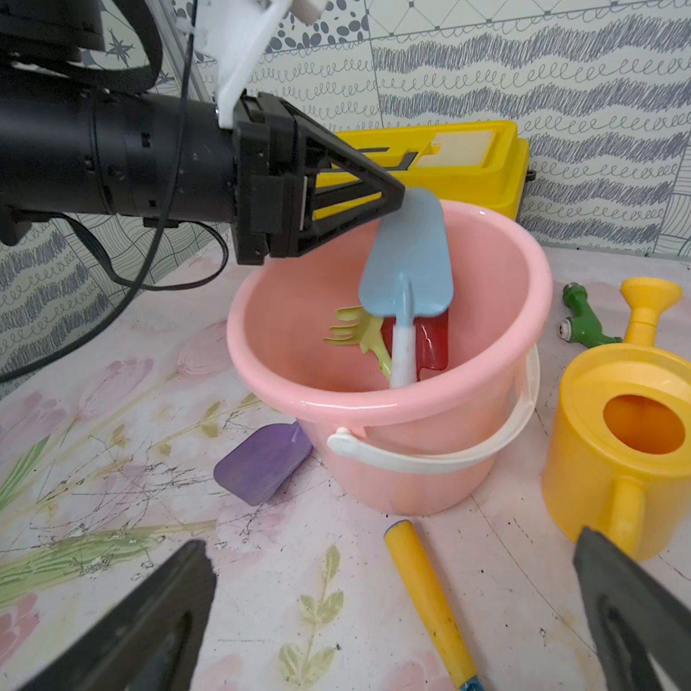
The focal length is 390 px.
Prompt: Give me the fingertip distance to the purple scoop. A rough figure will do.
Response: about 319 millimeters

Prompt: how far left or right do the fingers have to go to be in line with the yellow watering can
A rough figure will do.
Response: right 164 millimeters

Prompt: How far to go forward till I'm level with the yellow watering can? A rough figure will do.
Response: about 137 millimeters

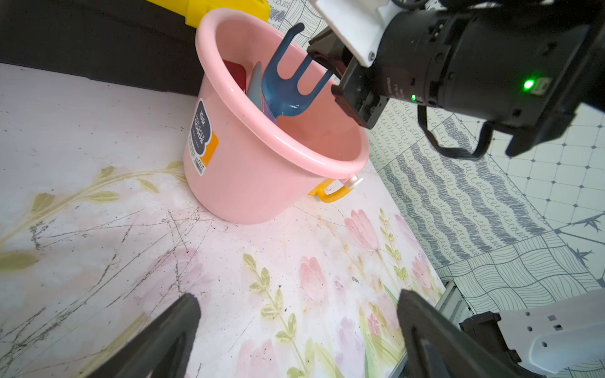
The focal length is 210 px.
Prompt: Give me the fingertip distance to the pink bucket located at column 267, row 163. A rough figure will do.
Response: about 124 millimeters

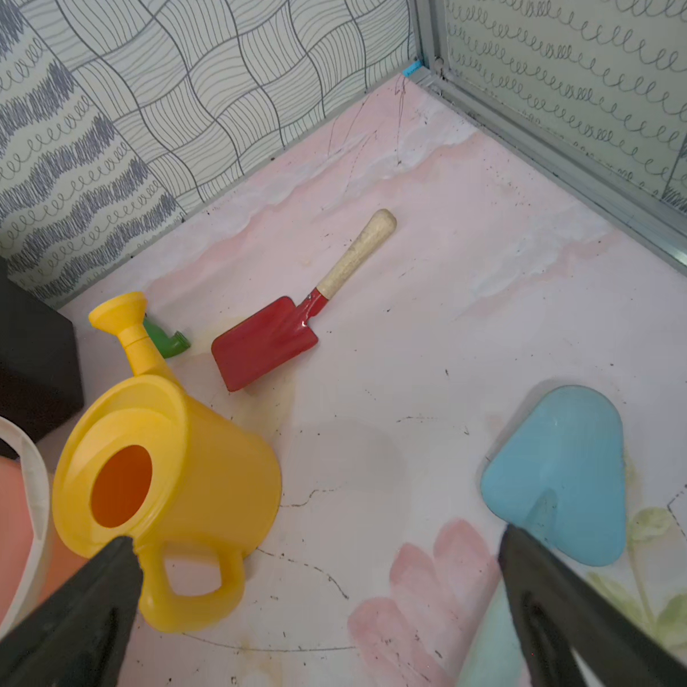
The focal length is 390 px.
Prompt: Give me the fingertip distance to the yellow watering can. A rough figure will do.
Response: about 132 millimeters

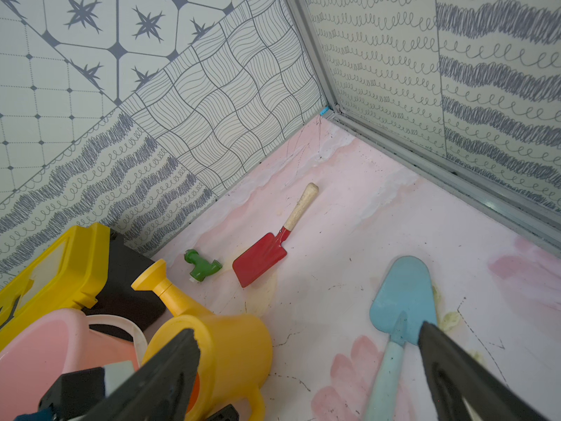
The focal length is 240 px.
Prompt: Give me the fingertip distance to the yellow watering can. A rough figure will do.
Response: about 207 millimeters

